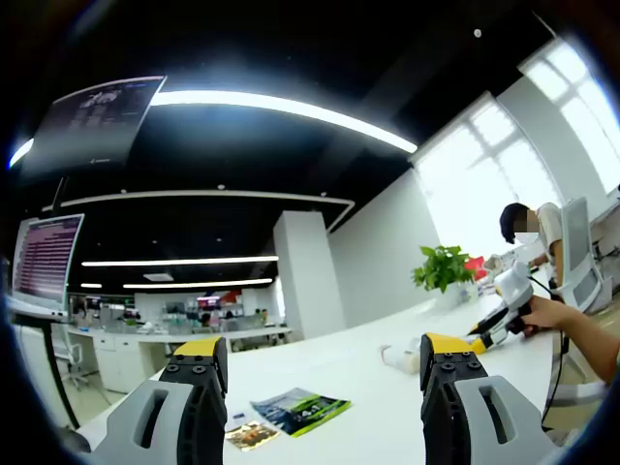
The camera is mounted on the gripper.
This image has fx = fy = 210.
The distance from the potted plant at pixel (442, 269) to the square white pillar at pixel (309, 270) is 2.4 m.
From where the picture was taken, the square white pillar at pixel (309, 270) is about 3.1 m away.
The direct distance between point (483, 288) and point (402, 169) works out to 2.3 m.
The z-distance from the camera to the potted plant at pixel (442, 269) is 0.9 m.
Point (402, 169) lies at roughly 2.8 m from the camera.
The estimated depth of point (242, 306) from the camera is 5.2 m.
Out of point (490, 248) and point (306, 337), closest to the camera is point (490, 248).
